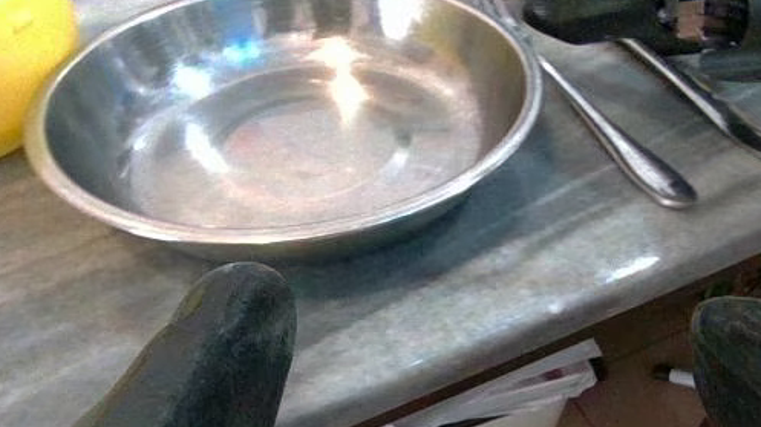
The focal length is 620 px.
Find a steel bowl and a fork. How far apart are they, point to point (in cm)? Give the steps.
Steel bowl: pixel (285, 118), depth ~ 24.7 cm
Fork: pixel (642, 167), depth ~ 22.0 cm
Gap in the image plane ~ 13.6 cm
Depth gap = 24.7 - 22.0 = 2.7 cm
Total distance = sqrt(gap in the image plane**2 + depth gap**2) = sqrt(13.6**2 + 2.7**2) = 13.9 cm
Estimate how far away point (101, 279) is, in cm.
19.1
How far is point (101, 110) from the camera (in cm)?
21.8
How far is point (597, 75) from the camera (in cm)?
26.7
